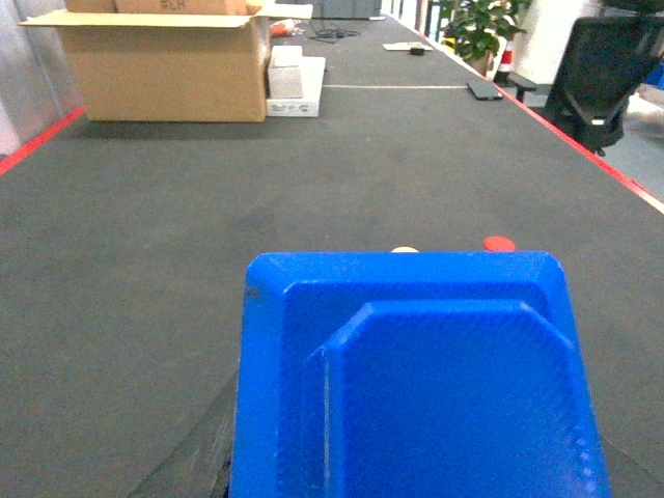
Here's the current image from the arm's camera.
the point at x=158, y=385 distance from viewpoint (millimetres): 444
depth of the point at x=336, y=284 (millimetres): 62
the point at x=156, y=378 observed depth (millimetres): 451
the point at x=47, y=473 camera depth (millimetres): 365
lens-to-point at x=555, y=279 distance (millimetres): 65
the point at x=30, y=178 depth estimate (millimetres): 835
